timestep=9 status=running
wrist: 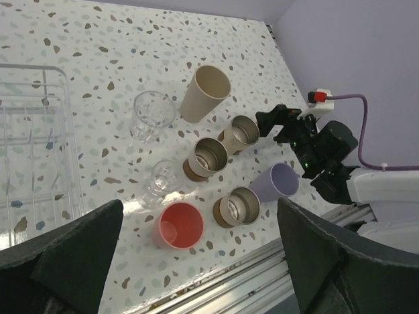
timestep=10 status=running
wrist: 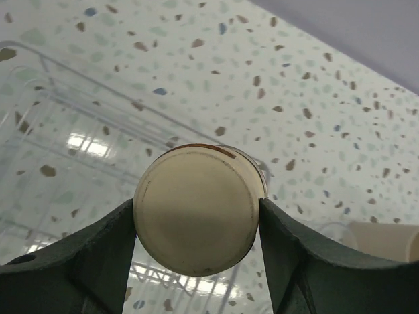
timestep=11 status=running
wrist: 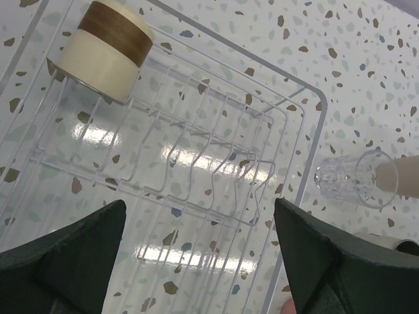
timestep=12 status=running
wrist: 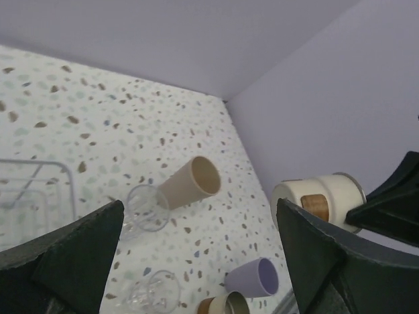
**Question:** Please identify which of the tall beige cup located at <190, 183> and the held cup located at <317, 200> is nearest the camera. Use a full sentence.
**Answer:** Of the tall beige cup located at <190, 183> and the held cup located at <317, 200>, the shallower in depth is the held cup.

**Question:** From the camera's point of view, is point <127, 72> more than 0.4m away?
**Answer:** Yes

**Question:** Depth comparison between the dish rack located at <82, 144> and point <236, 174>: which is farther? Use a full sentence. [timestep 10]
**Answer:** Of the dish rack located at <82, 144> and point <236, 174>, the more distant from the viewpoint is the dish rack located at <82, 144>.

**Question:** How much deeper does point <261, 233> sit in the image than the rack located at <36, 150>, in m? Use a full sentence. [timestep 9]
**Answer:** Taking the rack located at <36, 150> as the reference, point <261, 233> is farther away by 0.137m.

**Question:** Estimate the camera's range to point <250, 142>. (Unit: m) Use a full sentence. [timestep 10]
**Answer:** The depth of point <250, 142> is 0.431m.

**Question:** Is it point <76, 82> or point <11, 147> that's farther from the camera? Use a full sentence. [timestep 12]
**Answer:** Of point <76, 82> and point <11, 147>, the one with the larger depth is point <76, 82>.

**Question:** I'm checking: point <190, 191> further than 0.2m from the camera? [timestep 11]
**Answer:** Yes

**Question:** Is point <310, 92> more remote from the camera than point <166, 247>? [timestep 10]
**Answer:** Yes

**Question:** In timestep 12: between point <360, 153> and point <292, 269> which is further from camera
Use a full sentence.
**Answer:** Of point <360, 153> and point <292, 269>, the camera is farther from point <360, 153>.

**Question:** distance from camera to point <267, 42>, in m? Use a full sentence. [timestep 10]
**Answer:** From the lens, point <267, 42> is about 0.457m away.

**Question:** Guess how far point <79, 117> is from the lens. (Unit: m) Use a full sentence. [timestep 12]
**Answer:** Point <79, 117> lies at roughly 0.524m from the camera.

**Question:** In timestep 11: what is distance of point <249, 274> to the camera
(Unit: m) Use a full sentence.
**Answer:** Relative to the camera, point <249, 274> sits at a depth of 0.388m.

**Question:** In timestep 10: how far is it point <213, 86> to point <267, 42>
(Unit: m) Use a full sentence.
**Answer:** As the crow flies, point <213, 86> to point <267, 42> is 0.136m.

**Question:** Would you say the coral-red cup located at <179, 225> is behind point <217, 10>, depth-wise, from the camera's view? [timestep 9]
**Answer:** No

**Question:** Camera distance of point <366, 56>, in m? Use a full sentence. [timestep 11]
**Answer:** From the lens, point <366, 56> is about 0.483m away.

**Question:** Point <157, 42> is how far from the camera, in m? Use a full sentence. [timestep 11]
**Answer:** Point <157, 42> is at a depth of 0.368m.

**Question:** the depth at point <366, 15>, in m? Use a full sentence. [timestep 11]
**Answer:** Point <366, 15> lies at roughly 0.489m from the camera.

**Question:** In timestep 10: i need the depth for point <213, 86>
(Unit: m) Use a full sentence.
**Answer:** Point <213, 86> appears at a camera distance of 0.419m.

